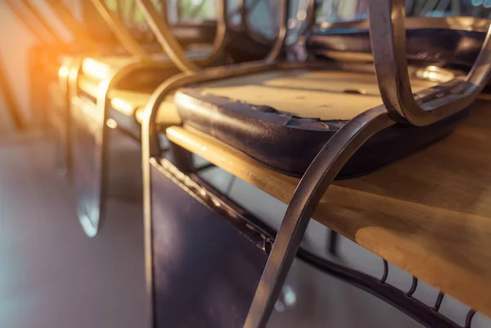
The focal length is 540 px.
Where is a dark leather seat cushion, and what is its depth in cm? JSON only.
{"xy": [297, 131], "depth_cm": 70.3}
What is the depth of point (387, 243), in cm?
59.3
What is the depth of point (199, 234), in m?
0.89
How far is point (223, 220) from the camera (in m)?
0.81
